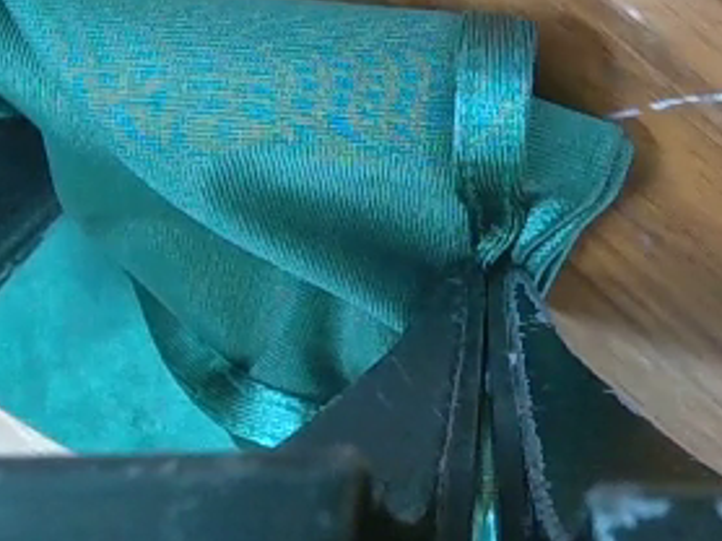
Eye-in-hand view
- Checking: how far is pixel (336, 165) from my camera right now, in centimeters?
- Roughly 13.6cm from the viewpoint.
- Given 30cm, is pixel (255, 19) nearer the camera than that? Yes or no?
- Yes.
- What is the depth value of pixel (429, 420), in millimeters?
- The camera is 90mm from pixel (429, 420).
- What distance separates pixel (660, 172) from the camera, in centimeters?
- Maybe 12.4cm.
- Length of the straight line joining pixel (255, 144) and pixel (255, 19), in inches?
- Just about 0.7in.
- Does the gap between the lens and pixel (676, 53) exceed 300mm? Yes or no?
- No.
